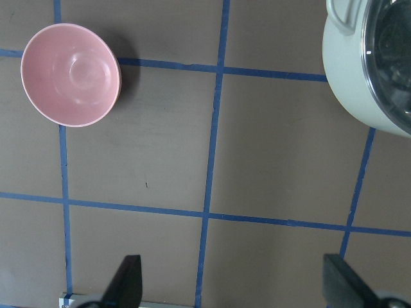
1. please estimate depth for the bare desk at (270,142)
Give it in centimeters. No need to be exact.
46
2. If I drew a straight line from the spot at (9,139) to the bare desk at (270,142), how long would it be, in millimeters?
421
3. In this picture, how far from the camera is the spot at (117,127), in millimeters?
470
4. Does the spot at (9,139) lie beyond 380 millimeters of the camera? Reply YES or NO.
YES
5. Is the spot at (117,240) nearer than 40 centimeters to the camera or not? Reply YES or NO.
NO
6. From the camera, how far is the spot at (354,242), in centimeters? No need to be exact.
50
